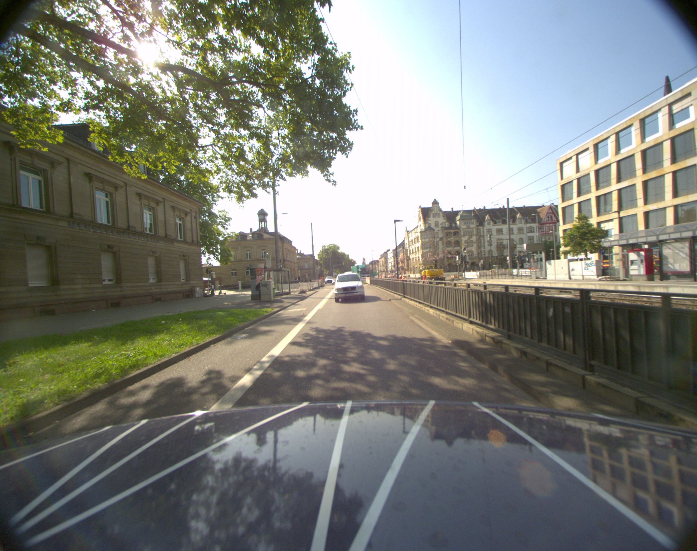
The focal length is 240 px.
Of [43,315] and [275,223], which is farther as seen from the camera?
[275,223]

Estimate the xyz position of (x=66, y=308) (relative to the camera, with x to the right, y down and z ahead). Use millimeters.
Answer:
(-15249, 1611, 13153)

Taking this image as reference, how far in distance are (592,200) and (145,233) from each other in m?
54.4

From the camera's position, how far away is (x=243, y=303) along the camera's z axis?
57.5ft

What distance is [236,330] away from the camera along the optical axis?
26.0 feet

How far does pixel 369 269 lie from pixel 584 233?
27.3 metres

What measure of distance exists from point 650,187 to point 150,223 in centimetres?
5287

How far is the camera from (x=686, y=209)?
26145 millimetres

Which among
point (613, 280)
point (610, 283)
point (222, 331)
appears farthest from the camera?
point (613, 280)

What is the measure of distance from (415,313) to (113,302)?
18821mm

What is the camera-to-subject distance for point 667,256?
1361cm

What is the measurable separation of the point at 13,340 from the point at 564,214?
58.2m

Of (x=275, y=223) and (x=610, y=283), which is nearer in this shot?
(x=610, y=283)

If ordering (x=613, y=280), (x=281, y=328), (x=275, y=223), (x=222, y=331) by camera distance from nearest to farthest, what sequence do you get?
1. (x=222, y=331)
2. (x=281, y=328)
3. (x=613, y=280)
4. (x=275, y=223)

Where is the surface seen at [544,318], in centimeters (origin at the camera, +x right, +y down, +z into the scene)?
(269, 56, 338)

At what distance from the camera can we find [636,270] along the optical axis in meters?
14.7

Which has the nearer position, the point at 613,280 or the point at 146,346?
the point at 146,346

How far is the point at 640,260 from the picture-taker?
47.7 ft

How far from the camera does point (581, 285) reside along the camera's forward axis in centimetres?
1429

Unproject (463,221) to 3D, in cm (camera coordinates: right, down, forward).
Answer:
(3656, -1816, 7887)

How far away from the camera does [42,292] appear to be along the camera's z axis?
12.2m

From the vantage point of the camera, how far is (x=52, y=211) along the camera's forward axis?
12908mm

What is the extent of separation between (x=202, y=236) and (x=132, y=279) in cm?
1444
